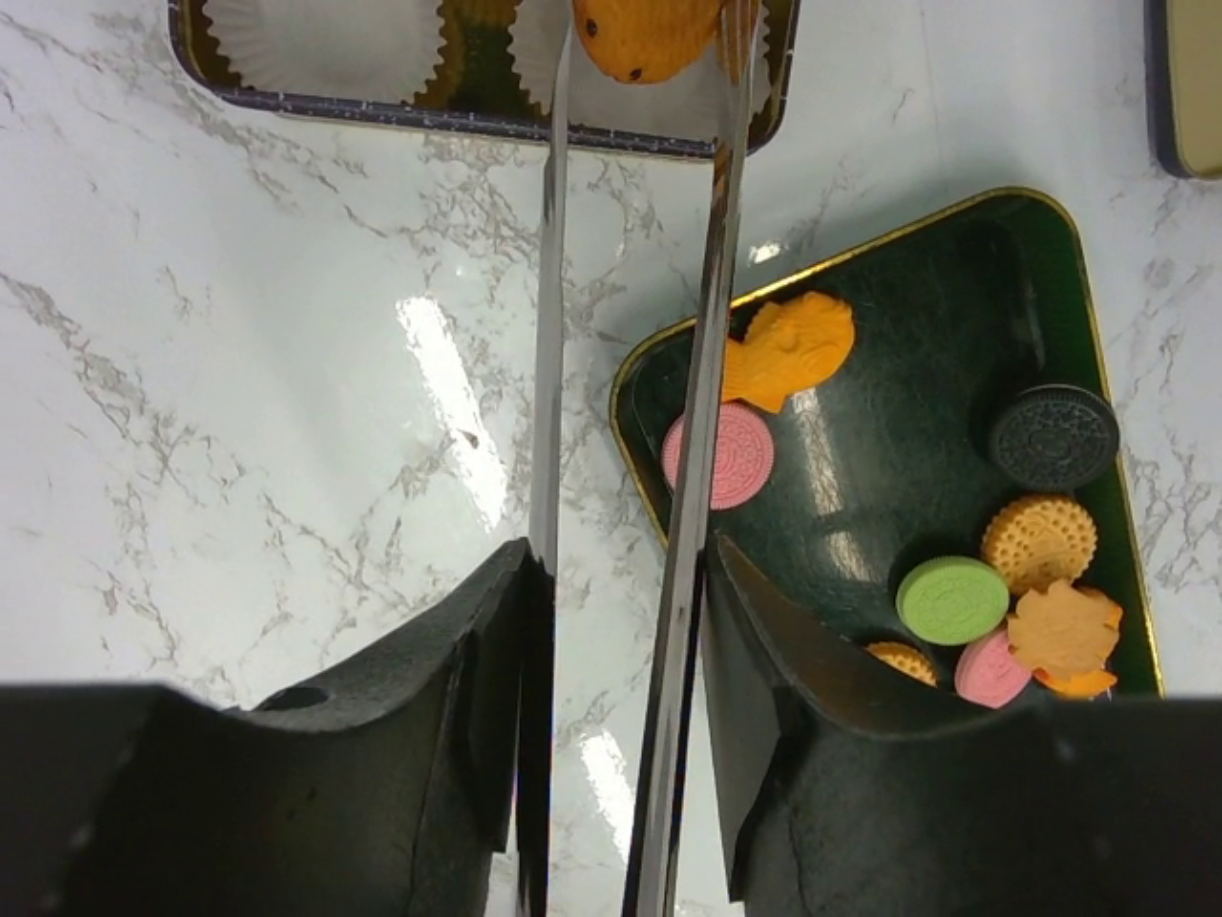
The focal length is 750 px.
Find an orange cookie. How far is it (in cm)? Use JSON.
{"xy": [1041, 539], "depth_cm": 31.5}
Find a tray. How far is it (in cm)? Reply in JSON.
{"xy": [974, 310], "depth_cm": 29.2}
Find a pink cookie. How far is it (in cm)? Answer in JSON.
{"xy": [745, 453], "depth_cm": 29.6}
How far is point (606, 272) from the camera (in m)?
0.280
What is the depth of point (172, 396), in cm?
28.2
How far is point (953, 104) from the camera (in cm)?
27.0
